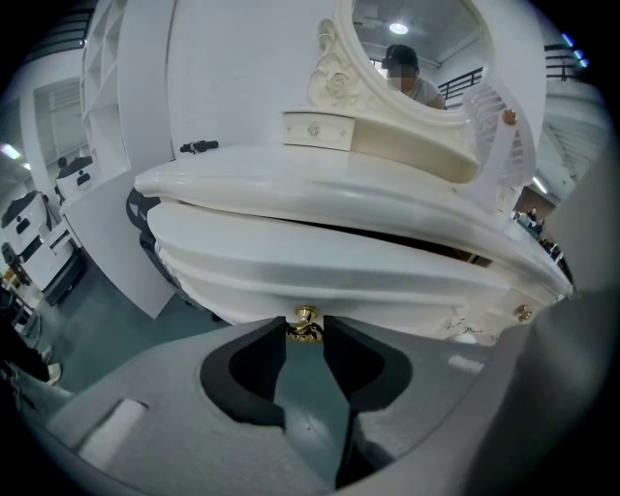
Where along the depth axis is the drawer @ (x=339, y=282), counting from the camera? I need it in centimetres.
9.5 centimetres
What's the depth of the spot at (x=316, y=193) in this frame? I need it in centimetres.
9.0 centimetres
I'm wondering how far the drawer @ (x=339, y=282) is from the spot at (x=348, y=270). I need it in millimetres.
11 millimetres
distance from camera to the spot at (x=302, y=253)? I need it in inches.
3.7 inches
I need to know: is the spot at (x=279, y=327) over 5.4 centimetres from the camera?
yes
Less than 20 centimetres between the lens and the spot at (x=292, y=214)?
yes
